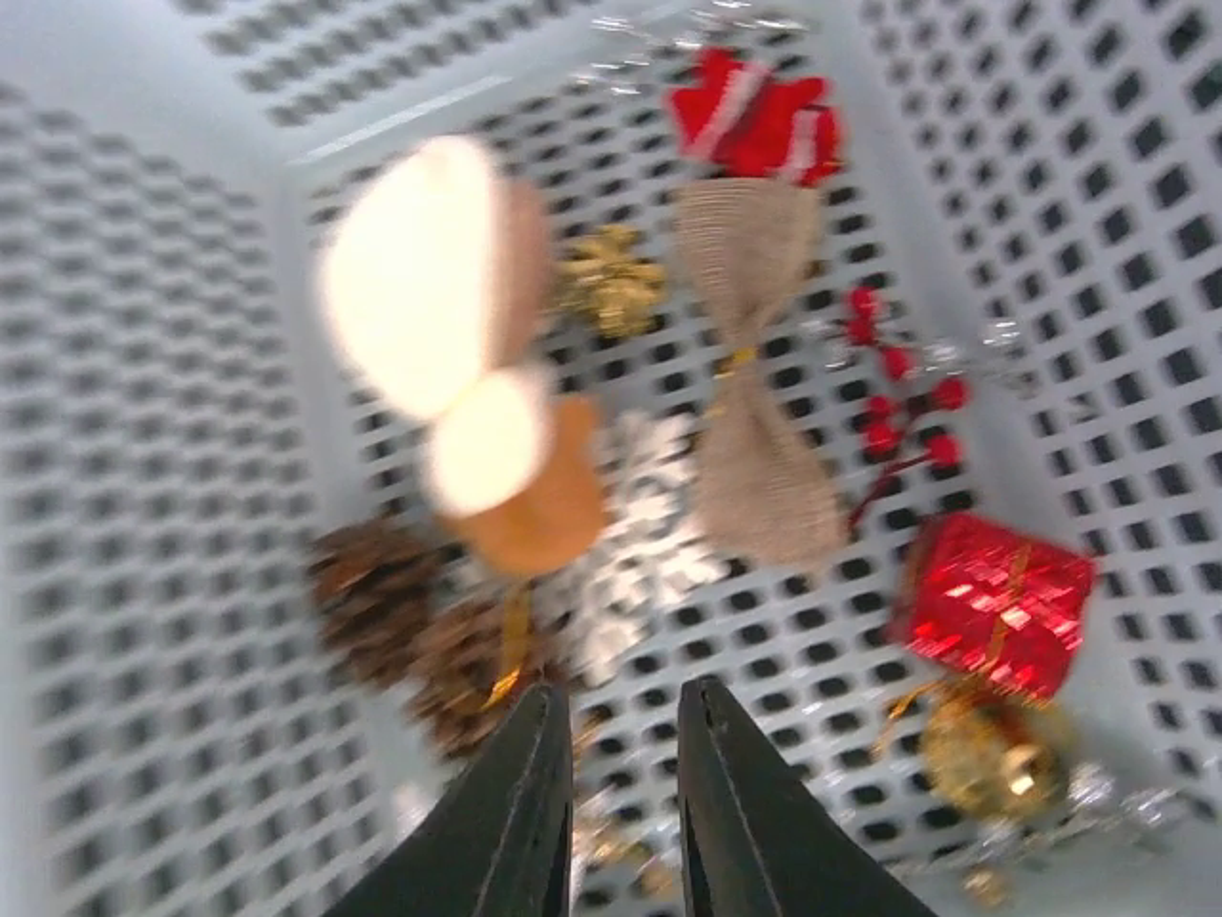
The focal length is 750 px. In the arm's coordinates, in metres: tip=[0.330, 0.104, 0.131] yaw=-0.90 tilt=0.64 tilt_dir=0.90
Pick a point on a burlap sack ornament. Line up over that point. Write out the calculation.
Burlap sack ornament: at (749, 234)
Spot straight below the gripper: (692, 648)
Offset right in the picture: about 0.020 m
Offset up in the picture: about 0.115 m
Picture right, in the arm's axes = (cos(yaw), sin(yaw)) = (cos(-0.90), sin(-0.90)) = (0.622, -0.783)
Picture up, in the arm's axes = (-sin(yaw), cos(yaw)) = (0.783, 0.622)
Move = offset right * picture right + offset up * picture up = 0.020 * (0.622, -0.783) + 0.115 * (0.783, 0.622) = (0.102, 0.056) m
Goal = tip + move = (0.330, 0.104) + (0.102, 0.056) = (0.432, 0.160) m
Length of the move = sqrt(0.102^2 + 0.056^2) = 0.116 m
Already lined up (within 0.02 m)? 0.116 >= 0.02, so no
